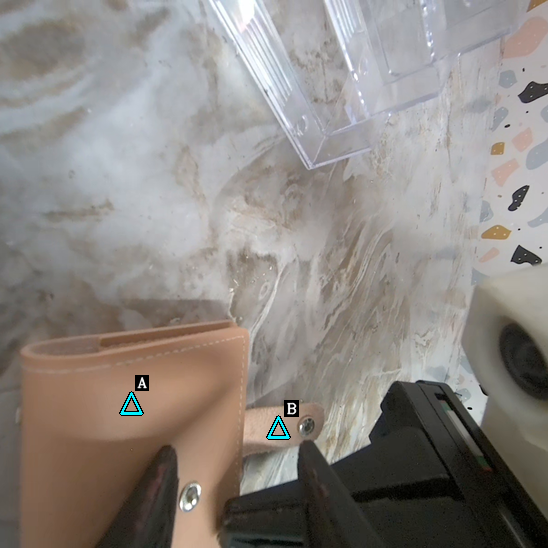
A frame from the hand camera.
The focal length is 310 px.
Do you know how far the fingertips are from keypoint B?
6.0 centimetres
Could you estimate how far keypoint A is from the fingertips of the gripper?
3.7 centimetres
